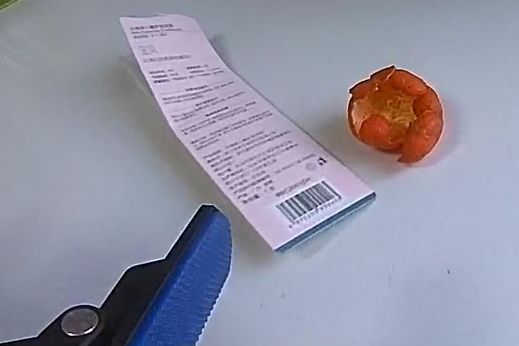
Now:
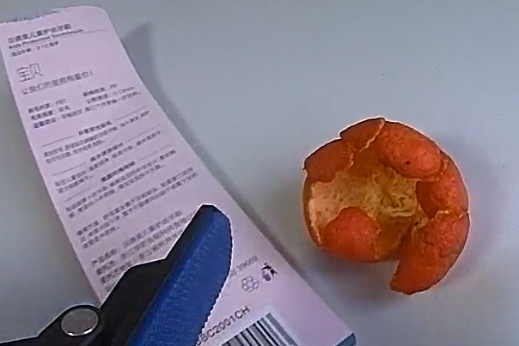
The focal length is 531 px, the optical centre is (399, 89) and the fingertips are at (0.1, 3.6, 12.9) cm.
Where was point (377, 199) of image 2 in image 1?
[391, 109]
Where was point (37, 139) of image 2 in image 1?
[157, 90]
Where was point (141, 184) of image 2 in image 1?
[235, 119]
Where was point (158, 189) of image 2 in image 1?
[247, 120]
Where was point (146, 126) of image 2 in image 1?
[233, 89]
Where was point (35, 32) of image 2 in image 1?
[149, 26]
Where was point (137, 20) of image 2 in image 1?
[215, 30]
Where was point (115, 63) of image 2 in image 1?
[206, 53]
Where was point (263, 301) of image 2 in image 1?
[319, 175]
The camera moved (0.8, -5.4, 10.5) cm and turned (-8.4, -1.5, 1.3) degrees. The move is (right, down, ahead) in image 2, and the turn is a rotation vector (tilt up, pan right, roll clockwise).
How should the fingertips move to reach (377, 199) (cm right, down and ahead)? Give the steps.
Same point in image 1: (391, 109)
Lens distortion: small
With the camera's turn undone = (391, 109) rotated by (8.4, 1.5, -1.3) degrees = (404, 31)
Shift in y = 31 - 199 = -168 px
Pixels from centre = 31 - 89 = -58 px
Depth = (focal length × move down - pixels from centre × move ahead) / shift = (531 × (-5.4) - (-58) × 10.5) / (-168) = (-2867.4 - (-609)) / (-168) = -2258.4 / (-168) = 13.4 cm
Right of the camera = (x - centre x) × depth / focal length = (377 - 399) × 13.4 / 531 = -0.6 cm
Down from the camera = (y - centre y) × depth / focal length = (199 - 89) × 13.4 / 531 = 2.8 cm
From the fingertips = (right, down, depth) - fingertips = (-0.6, 2.8, 13.4) - (0.1, 3.6, 12.9) = (-0.7, -0.8, 0.5) cm
Between the fingers? maybe
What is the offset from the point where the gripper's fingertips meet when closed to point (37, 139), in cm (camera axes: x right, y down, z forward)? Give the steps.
Same point in image 1: (157, 90)
Lens distortion: too large to triangulate
Depth by eye ≈ 16.0 cm
Right of the camera ≈ -13.2 cm
Down from the camera ≈ 1.8 cm
From the fingertips = (right, down, depth) - fingertips = (-13.2, 1.8, 16.0) - (0.1, 3.6, 12.9) = (-13.3, -1.8, 3.1) cm
Between the fingers? no
